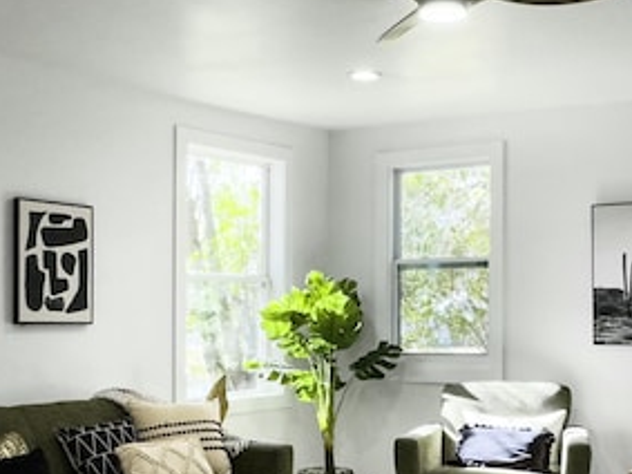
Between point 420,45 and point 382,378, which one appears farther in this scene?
point 382,378

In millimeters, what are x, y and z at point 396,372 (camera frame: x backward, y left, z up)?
(-6495, -507, -855)

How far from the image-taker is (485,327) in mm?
6208

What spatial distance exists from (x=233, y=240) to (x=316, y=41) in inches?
78.5

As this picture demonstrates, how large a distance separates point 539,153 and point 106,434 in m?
2.94

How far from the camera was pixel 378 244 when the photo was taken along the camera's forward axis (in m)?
6.66

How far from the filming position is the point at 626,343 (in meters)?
5.56

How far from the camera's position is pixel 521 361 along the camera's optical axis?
599 centimetres

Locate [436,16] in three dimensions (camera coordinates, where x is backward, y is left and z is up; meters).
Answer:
(-3.43, -0.40, 0.71)

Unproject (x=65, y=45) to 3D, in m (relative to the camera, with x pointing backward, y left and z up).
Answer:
(-4.86, 1.08, 0.83)

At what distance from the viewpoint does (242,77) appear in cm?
537

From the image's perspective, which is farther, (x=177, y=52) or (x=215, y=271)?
(x=215, y=271)

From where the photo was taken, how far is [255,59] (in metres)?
5.01

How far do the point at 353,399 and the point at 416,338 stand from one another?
0.57 meters

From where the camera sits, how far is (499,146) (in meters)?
6.17

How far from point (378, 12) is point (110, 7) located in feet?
3.40

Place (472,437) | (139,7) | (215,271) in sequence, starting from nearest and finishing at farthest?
1. (139,7)
2. (472,437)
3. (215,271)

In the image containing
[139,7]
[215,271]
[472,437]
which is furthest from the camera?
[215,271]

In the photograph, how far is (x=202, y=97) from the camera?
5.87 m

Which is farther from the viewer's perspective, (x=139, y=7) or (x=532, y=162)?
(x=532, y=162)

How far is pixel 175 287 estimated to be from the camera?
5.82 metres

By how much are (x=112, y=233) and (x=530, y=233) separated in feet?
7.68

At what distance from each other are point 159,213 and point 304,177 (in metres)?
1.27
